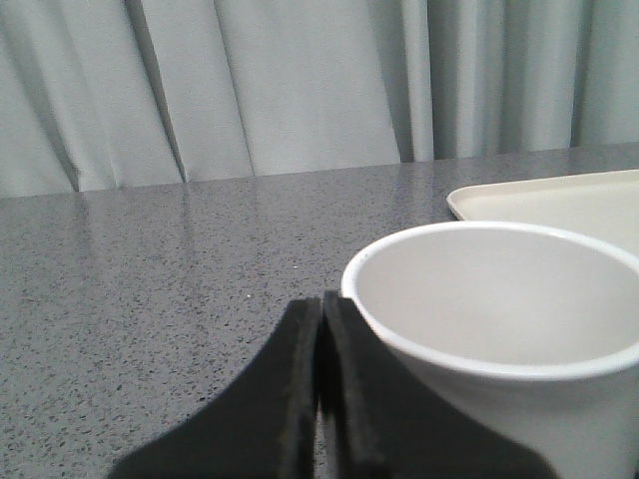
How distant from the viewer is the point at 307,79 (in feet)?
1.898

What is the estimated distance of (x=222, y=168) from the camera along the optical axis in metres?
0.616

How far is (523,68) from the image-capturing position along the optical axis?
1.947 feet

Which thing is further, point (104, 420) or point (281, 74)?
point (281, 74)

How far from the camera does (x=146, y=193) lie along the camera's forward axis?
0.593 metres

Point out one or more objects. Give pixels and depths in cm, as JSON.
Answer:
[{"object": "white mug", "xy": [500, 298], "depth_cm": 19.2}]

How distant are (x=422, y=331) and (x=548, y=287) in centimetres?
5.0

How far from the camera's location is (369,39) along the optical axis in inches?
22.21

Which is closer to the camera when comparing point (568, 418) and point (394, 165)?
point (568, 418)

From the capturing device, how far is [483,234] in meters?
0.190

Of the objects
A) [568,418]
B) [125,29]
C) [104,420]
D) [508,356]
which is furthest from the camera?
[125,29]

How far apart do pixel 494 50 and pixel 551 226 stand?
28.6 centimetres

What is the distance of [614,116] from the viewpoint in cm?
62.3

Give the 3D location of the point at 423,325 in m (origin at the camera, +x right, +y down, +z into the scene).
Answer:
(0.042, 0.044, 0.198)

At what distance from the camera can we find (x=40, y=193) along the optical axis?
0.624 m

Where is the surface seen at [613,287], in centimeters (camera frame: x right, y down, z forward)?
(9.4, 2.3, 15.9)

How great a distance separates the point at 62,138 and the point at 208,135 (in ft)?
0.575

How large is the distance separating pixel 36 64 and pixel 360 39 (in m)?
0.371
